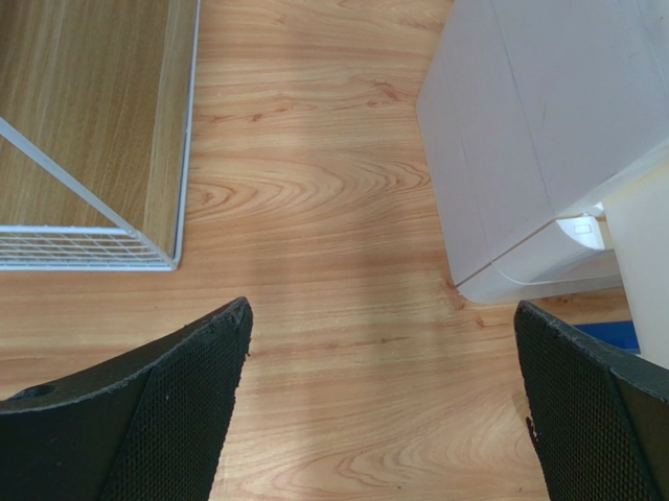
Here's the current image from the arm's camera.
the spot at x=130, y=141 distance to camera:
34.9 centimeters
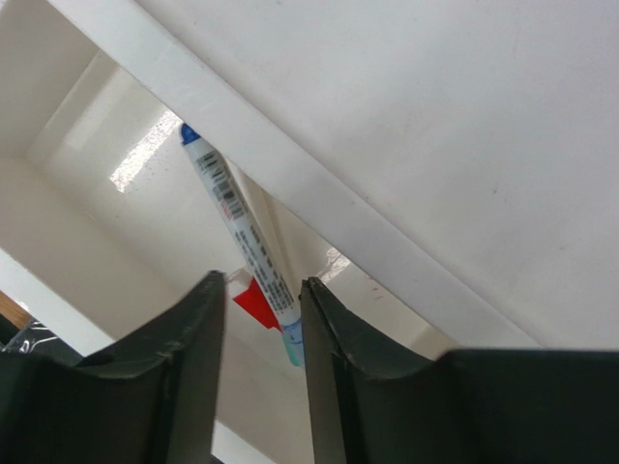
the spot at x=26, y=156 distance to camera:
19.2 centimeters
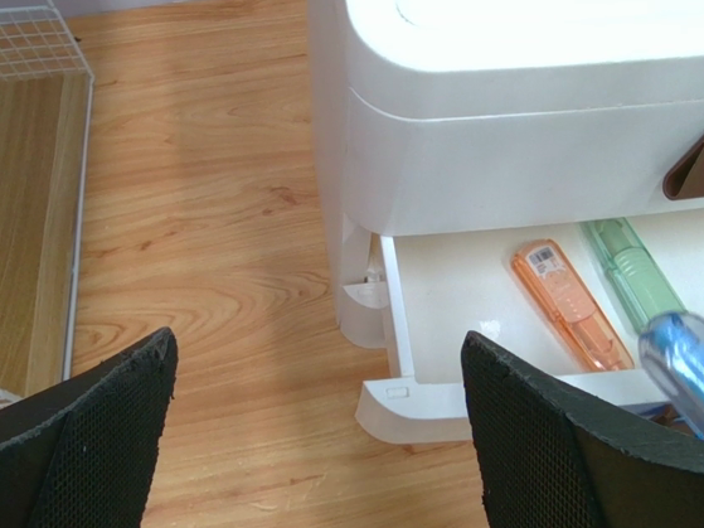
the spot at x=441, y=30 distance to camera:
16.3 centimeters
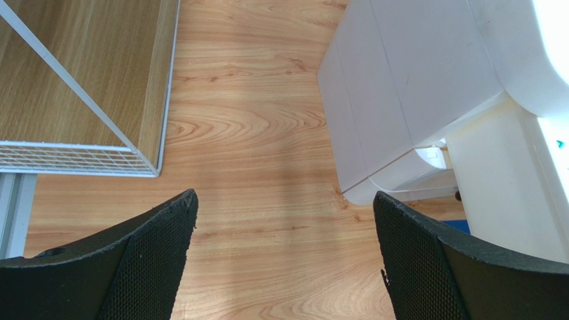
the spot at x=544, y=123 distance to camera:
13.6 centimeters
